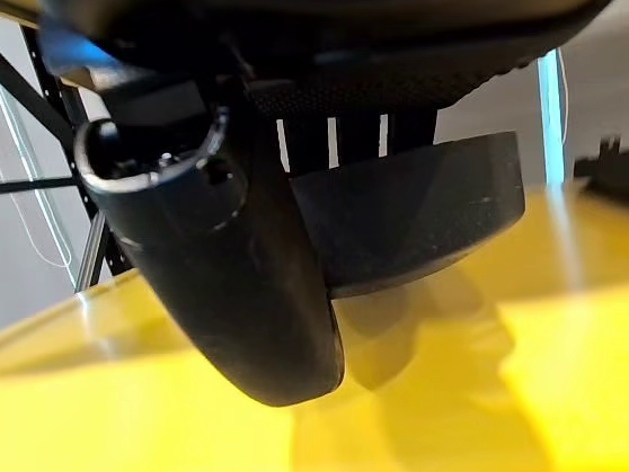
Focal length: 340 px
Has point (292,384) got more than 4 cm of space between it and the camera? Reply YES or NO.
YES
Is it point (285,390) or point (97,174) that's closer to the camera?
point (97,174)
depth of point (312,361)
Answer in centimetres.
7.6
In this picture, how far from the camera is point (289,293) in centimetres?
6.6
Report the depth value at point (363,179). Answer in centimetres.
8.0
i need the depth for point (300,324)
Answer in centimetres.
7.0
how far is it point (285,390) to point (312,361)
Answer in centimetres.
1.1
